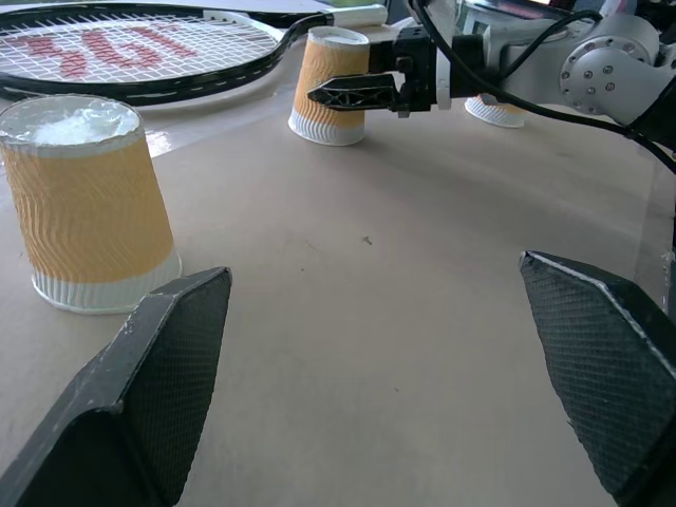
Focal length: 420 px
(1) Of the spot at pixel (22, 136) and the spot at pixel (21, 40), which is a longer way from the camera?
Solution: The spot at pixel (21, 40).
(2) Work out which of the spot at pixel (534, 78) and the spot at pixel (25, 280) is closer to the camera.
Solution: The spot at pixel (25, 280).
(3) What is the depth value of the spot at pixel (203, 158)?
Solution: Around 31.3 cm.
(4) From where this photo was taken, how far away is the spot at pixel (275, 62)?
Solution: Around 46.5 cm.
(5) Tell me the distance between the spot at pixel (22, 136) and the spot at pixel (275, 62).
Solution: Around 36.8 cm.
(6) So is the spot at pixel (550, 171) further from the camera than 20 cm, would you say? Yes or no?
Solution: Yes.
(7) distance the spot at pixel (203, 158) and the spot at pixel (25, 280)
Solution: Around 15.0 cm.
